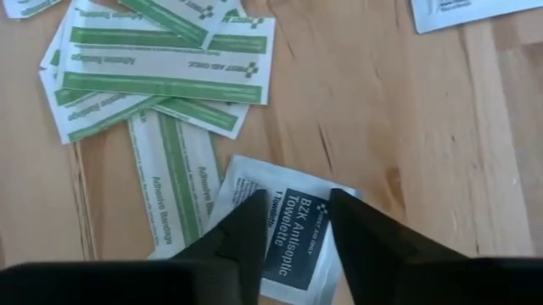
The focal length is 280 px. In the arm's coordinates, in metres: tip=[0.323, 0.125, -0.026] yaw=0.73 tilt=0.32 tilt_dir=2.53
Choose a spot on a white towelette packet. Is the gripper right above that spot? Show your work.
White towelette packet: at (292, 229)
Spot straight below the gripper: (303, 199)
Gap right in the picture ≈ -0.004 m
Gap up in the picture ≈ -0.011 m
Picture right, in the arm's axes = (cos(yaw), sin(yaw)) = (cos(0.73), sin(0.73)) = (0.745, 0.667)
Picture up, in the arm's axes = (-sin(yaw), cos(yaw)) = (-0.667, 0.745)
Move = gap right * picture right + gap up * picture up = -0.004 * (0.745, 0.667) + (-0.011) * (-0.667, 0.745) = (0.004, -0.011) m
Target = tip + move = (0.323, 0.125) + (0.004, -0.011) = (0.327, 0.114) m
Length of the move = sqrt(0.004^2 + (-0.011)^2) = 0.012 m
Lined up (within 0.02 m)? 0.012 < 0.02, so yes
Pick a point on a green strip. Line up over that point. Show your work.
Green strip: at (174, 165)
Spot straight below the gripper: (303, 199)
Gap right in the picture ≈ -0.053 m
Gap up in the picture ≈ 0.013 m
Picture right, in the arm's axes = (cos(yaw), sin(yaw)) = (cos(0.73), sin(0.73)) = (0.745, 0.667)
Picture up, in the arm's axes = (-sin(yaw), cos(yaw)) = (-0.667, 0.745)
Move = gap right * picture right + gap up * picture up = -0.053 * (0.745, 0.667) + 0.013 * (-0.667, 0.745) = (-0.048, -0.026) m
Target = tip + move = (0.323, 0.125) + (-0.048, -0.026) = (0.275, 0.099) m
Length of the move = sqrt((-0.048)^2 + (-0.026)^2) = 0.055 m
Lined up before moving (within 0.02 m)? 0.055 >= 0.02, so no
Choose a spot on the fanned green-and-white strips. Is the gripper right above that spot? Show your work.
Fanned green-and-white strips: at (161, 63)
Spot straight below the gripper: (303, 199)
Gap right in the picture ≈ -0.057 m
Gap up in the picture ≈ 0.055 m
Picture right, in the arm's axes = (cos(yaw), sin(yaw)) = (cos(0.73), sin(0.73)) = (0.745, 0.667)
Picture up, in the arm's axes = (-sin(yaw), cos(yaw)) = (-0.667, 0.745)
Move = gap right * picture right + gap up * picture up = -0.057 * (0.745, 0.667) + 0.055 * (-0.667, 0.745) = (-0.079, 0.003) m
Target = tip + move = (0.323, 0.125) + (-0.079, 0.003) = (0.244, 0.128) m
Length of the move = sqrt((-0.079)^2 + 0.003^2) = 0.079 m
Lined up (within 0.02 m)? 0.079 >= 0.02, so no
